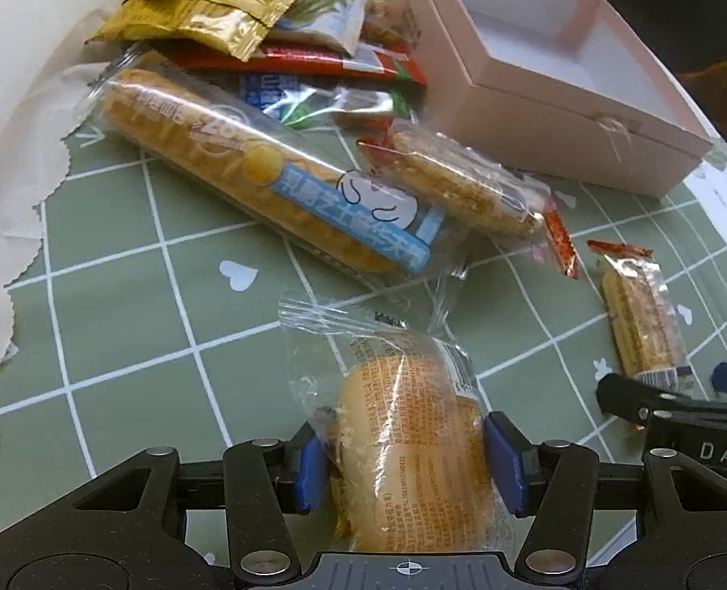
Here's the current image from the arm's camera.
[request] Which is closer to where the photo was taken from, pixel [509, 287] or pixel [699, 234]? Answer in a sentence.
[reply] I'd say pixel [509, 287].
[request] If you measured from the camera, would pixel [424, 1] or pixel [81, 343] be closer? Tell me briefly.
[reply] Should be pixel [81, 343].
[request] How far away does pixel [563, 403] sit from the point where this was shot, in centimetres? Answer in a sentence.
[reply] The camera is 20.3 cm from pixel [563, 403].
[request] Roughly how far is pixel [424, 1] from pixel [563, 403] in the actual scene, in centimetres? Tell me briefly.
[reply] approx 24.4 cm
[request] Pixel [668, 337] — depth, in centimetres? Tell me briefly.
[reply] 21.4 cm, roughly.
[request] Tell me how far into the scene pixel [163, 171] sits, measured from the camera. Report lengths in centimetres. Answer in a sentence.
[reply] That's 20.0 cm.
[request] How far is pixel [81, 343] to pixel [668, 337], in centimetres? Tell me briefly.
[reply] Roughly 26.7 cm.
